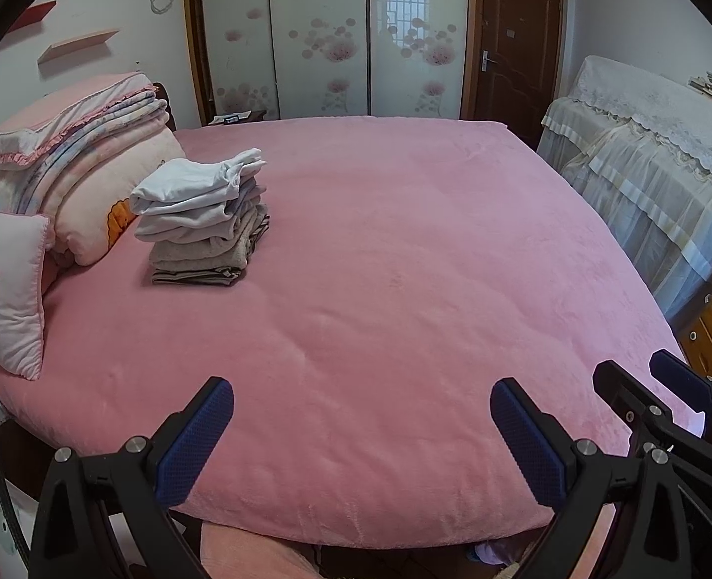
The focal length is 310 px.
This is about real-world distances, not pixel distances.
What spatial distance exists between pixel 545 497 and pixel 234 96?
2680 mm

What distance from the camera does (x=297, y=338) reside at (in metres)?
0.477

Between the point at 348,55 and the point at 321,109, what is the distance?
47.6 centimetres

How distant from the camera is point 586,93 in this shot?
3.968 ft

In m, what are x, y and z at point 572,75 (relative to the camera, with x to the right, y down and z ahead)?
(1.966, -1.963, 1.749)

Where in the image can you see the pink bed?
[385, 280]

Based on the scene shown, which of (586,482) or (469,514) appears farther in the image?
(469,514)

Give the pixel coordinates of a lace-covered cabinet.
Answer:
[659, 165]

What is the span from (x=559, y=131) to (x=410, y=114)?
108.9 cm

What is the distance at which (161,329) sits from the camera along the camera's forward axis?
1.596ft

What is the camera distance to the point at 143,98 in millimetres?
682

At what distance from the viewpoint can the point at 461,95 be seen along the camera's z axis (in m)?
1.851

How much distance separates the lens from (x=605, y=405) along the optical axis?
0.344 m

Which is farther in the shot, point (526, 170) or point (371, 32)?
point (371, 32)

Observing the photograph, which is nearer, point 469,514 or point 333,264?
point 469,514

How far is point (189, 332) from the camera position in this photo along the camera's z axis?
1.590 ft

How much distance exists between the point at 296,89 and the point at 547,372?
2343mm

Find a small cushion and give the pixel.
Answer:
[5,294]

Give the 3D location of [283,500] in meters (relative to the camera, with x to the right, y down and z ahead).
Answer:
(-0.089, 0.257, 0.305)

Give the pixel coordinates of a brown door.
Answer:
[515, 41]

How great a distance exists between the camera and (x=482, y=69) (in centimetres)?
209.7
